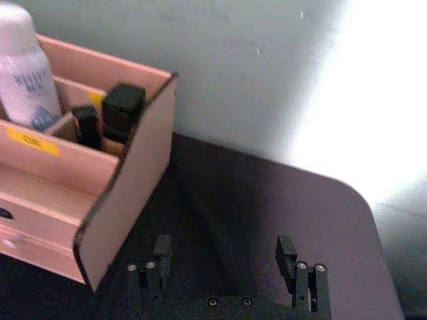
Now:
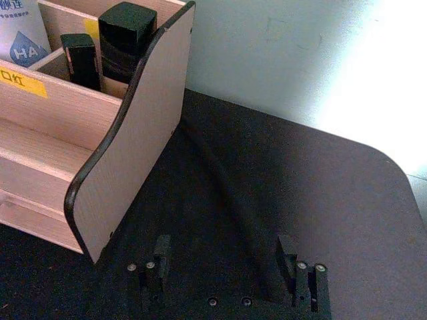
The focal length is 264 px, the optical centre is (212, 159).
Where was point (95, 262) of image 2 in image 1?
[94, 290]
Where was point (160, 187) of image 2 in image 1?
[151, 223]
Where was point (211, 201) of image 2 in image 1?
[194, 235]
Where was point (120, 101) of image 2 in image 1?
[118, 159]
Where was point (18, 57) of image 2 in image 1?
[37, 123]
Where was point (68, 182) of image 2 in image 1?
[76, 226]
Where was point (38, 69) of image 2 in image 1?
[52, 133]
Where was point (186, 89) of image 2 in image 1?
[173, 134]
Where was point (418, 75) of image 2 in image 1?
[369, 121]
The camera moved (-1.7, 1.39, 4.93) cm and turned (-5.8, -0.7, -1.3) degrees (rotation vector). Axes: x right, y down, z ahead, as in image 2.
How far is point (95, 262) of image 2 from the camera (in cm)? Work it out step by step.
Match in image 1: (94, 290)
Lens distortion: small
Corrected for the turn = (94, 290) rotated by (5.8, 0.7, 1.3) degrees = (100, 255)
Shift in y = 255 - 262 = -7 px, too small to triangulate
Depth ~ 20.4 cm
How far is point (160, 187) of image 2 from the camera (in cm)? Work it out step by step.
Match in image 1: (151, 223)
Lens distortion: small
Corrected for the turn = (151, 223) rotated by (5.8, 0.7, 1.3) degrees = (154, 194)
Shift in y = 194 - 187 = 7 px, too small to triangulate
Depth ~ 26.1 cm
